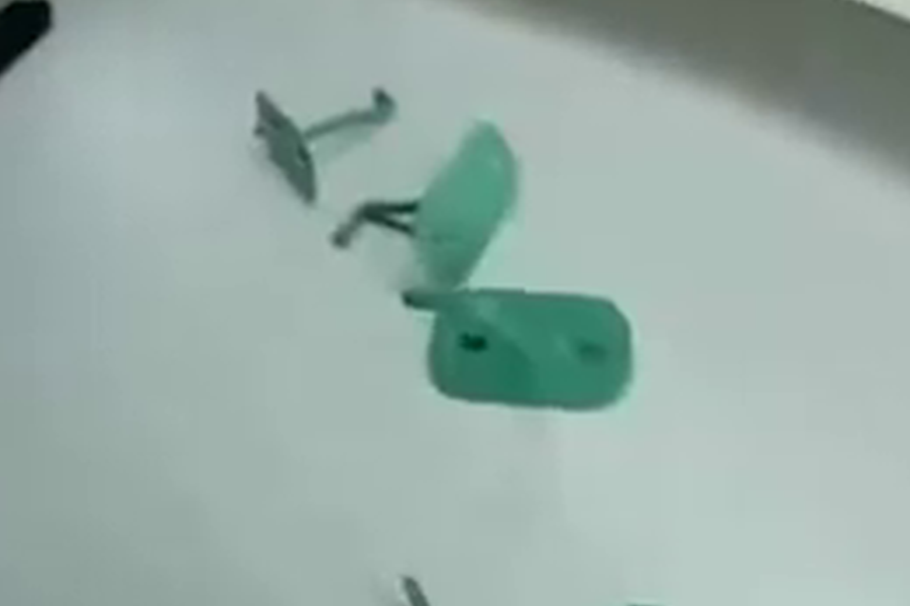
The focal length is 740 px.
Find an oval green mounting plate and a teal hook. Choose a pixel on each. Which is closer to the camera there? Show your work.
Oval green mounting plate: pixel (505, 345), depth ≈ 15.7 cm
Teal hook: pixel (285, 141), depth ≈ 21.2 cm
Compare the depths: 15.7 < 21.2
Answer: oval green mounting plate
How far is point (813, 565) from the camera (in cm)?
12.6
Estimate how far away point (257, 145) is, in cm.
23.8
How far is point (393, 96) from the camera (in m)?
0.23
